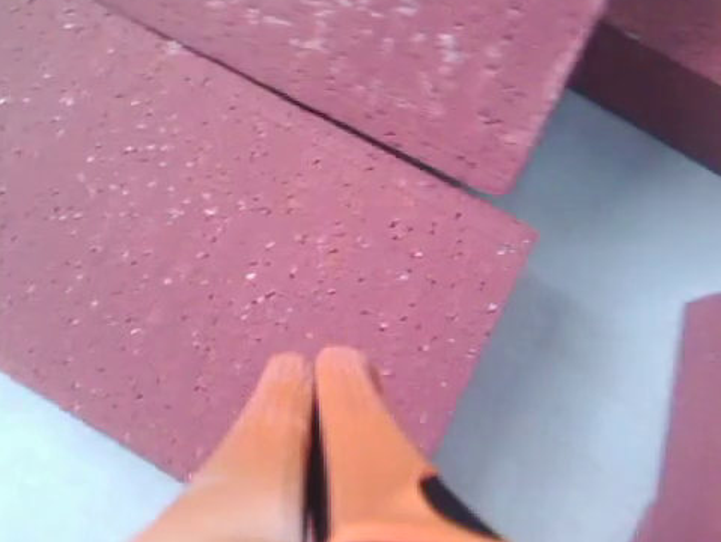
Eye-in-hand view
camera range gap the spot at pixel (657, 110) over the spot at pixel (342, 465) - 18.6 centimetres
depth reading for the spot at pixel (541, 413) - 27.3 centimetres
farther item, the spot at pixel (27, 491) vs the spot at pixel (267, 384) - the spot at pixel (27, 491)
